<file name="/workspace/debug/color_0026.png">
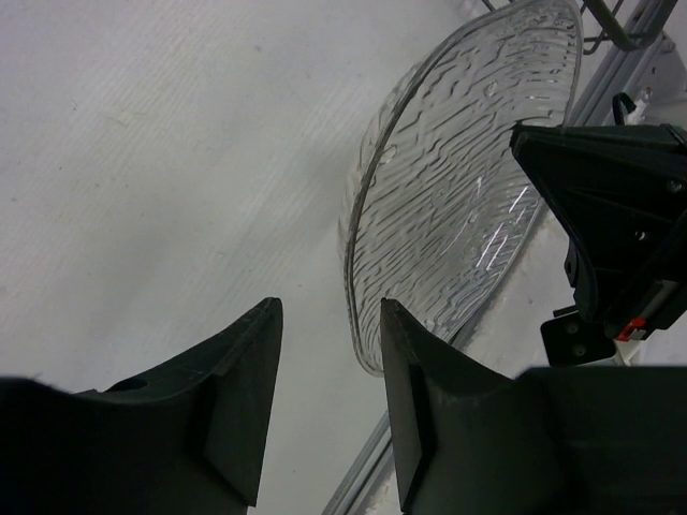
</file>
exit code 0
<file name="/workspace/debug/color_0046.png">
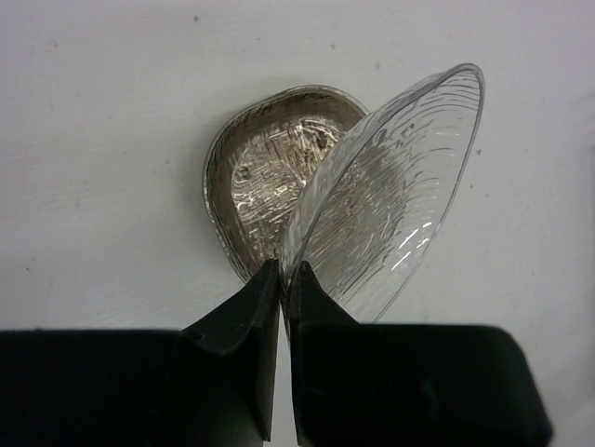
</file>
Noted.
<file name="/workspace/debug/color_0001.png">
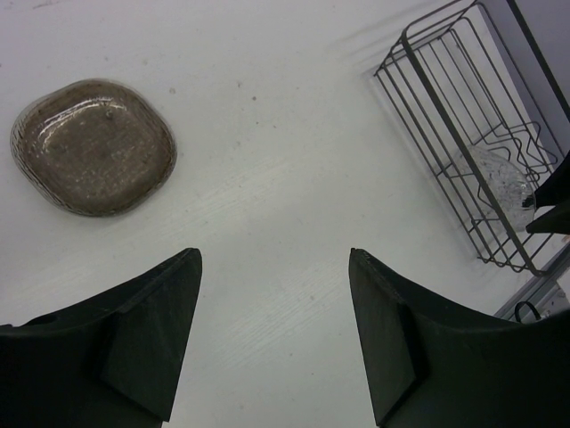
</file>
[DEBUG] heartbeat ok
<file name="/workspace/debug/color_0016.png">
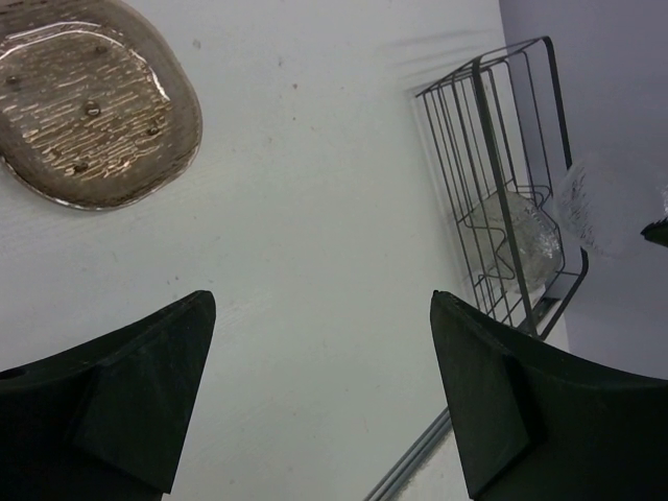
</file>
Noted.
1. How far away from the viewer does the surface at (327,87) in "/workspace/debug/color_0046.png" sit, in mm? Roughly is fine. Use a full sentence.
The depth of the surface at (327,87) in "/workspace/debug/color_0046.png" is 259 mm.
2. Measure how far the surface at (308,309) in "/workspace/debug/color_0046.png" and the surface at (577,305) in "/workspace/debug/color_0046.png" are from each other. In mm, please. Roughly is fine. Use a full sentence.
The segment joining the surface at (308,309) in "/workspace/debug/color_0046.png" and the surface at (577,305) in "/workspace/debug/color_0046.png" has a length of 529 mm.
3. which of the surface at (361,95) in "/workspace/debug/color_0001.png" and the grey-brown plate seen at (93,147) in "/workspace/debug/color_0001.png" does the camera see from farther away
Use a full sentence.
Given the surface at (361,95) in "/workspace/debug/color_0001.png" and the grey-brown plate seen at (93,147) in "/workspace/debug/color_0001.png", the farther one from the lens is the surface at (361,95) in "/workspace/debug/color_0001.png".
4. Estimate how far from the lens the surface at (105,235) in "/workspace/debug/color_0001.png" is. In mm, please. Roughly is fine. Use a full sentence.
The surface at (105,235) in "/workspace/debug/color_0001.png" is at a depth of 387 mm.
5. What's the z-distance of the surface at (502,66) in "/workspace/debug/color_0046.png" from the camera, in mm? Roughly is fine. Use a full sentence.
In camera coordinates, the surface at (502,66) in "/workspace/debug/color_0046.png" has a depth of 356 mm.
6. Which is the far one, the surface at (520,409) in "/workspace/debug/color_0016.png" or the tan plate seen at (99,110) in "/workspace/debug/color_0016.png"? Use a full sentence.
Of the surface at (520,409) in "/workspace/debug/color_0016.png" and the tan plate seen at (99,110) in "/workspace/debug/color_0016.png", the more distant from the viewpoint is the tan plate seen at (99,110) in "/workspace/debug/color_0016.png".
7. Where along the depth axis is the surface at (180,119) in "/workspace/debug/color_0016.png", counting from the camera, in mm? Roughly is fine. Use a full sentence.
The depth at the surface at (180,119) in "/workspace/debug/color_0016.png" is 326 mm.
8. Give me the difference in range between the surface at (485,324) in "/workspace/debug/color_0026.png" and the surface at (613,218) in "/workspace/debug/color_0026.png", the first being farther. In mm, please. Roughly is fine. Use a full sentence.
Relative to the camera, the surface at (485,324) in "/workspace/debug/color_0026.png" is deeper than the surface at (613,218) in "/workspace/debug/color_0026.png" by 214 mm.
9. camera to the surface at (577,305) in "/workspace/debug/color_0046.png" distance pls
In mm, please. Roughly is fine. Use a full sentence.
Measured from the camera, the surface at (577,305) in "/workspace/debug/color_0046.png" is 469 mm away.
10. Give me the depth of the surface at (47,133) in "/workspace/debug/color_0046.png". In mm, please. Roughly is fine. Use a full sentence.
The estimated depth of the surface at (47,133) in "/workspace/debug/color_0046.png" from the camera is 220 mm.
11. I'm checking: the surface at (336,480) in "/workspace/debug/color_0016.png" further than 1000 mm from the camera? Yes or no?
No.
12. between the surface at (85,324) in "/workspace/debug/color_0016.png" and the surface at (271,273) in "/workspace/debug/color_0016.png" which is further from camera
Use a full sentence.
Of the pair the surface at (85,324) in "/workspace/debug/color_0016.png" and the surface at (271,273) in "/workspace/debug/color_0016.png", the one farther out is the surface at (271,273) in "/workspace/debug/color_0016.png".
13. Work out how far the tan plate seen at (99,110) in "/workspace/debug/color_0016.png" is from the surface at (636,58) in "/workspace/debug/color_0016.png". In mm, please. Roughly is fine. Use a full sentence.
Between the tan plate seen at (99,110) in "/workspace/debug/color_0016.png" and the surface at (636,58) in "/workspace/debug/color_0016.png", the distance is 801 mm.
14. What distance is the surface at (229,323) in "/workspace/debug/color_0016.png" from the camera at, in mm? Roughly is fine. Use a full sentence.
The camera sees the surface at (229,323) in "/workspace/debug/color_0016.png" at a depth of 378 mm.
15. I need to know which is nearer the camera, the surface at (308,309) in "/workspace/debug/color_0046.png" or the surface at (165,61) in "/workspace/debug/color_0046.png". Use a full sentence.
Measured from the camera, the closer of the surface at (308,309) in "/workspace/debug/color_0046.png" and the surface at (165,61) in "/workspace/debug/color_0046.png" is the surface at (308,309) in "/workspace/debug/color_0046.png".
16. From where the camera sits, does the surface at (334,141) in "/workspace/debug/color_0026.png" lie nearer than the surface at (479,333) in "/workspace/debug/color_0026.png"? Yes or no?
Yes.
